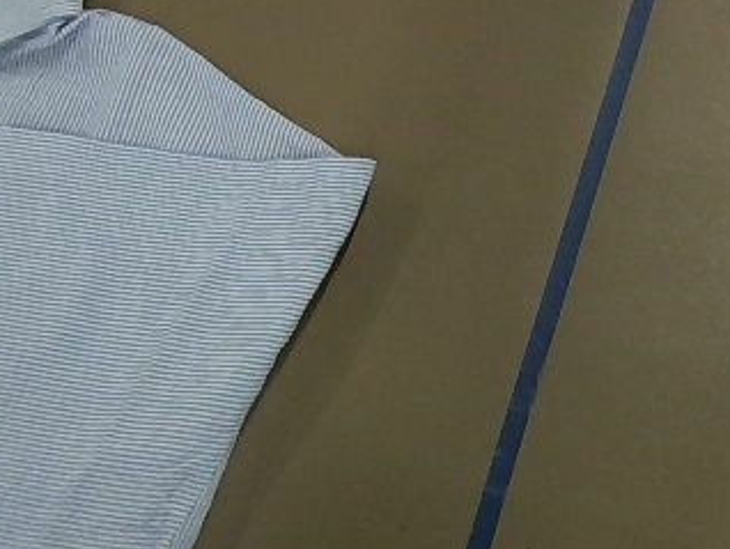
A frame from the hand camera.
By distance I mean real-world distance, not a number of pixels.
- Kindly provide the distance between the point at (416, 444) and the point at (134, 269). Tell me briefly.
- About 0.156 metres apart.
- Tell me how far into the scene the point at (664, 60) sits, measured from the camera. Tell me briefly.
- Looks like 0.502 metres.
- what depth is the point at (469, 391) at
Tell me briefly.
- About 0.467 metres from the camera.
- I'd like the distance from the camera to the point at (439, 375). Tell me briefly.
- Depth: 0.472 metres.
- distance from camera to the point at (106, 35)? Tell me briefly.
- Around 0.550 metres.
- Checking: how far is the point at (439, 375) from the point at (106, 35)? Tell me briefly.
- About 0.241 metres apart.
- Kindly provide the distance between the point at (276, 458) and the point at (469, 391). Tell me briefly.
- The distance is about 0.090 metres.
